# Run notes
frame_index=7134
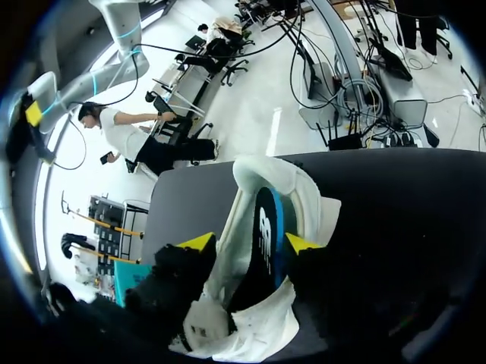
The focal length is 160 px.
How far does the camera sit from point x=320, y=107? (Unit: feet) 2.3
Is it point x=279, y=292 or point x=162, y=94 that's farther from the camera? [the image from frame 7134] point x=162, y=94
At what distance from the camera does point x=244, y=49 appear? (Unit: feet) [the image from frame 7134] 9.4
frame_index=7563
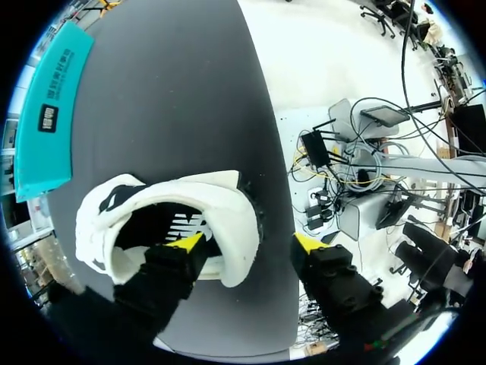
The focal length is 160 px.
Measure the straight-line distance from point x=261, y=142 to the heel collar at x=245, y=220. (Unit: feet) 0.4
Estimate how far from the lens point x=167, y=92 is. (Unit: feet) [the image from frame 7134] 7.7
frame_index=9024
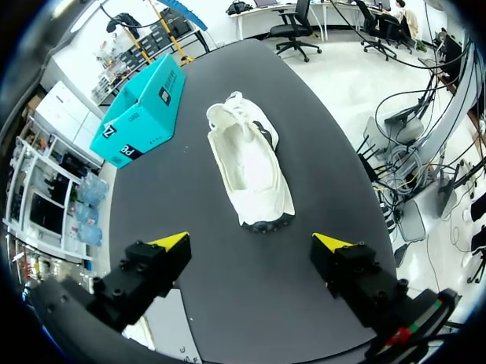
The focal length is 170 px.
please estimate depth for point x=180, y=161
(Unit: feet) 1.3
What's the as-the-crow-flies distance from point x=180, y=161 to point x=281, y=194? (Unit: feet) 0.9
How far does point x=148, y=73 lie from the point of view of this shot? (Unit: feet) 1.8
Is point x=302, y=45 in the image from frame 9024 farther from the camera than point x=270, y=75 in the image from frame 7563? Yes
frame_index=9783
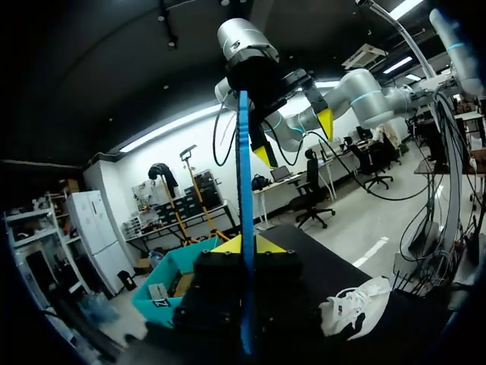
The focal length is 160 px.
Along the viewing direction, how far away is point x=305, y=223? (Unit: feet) 7.9
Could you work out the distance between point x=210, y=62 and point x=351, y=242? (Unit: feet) 12.1
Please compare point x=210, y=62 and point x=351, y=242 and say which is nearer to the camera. point x=351, y=242
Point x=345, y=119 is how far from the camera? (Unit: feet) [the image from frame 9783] 10.8
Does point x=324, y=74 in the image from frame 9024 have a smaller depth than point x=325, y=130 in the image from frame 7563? No
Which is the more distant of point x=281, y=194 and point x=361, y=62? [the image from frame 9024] point x=361, y=62
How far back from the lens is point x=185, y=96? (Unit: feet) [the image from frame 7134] 9.8
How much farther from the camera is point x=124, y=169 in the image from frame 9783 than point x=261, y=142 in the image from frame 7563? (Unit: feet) 9.5
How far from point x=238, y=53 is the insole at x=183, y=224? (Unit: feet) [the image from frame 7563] 0.7
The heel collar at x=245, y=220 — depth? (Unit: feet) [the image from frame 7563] 0.4
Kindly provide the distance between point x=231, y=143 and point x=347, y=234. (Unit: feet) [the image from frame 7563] 3.1
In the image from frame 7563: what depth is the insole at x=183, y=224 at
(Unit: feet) 0.5
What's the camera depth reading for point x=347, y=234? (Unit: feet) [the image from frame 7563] 2.6
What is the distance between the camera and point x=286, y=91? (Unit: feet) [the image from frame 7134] 4.8
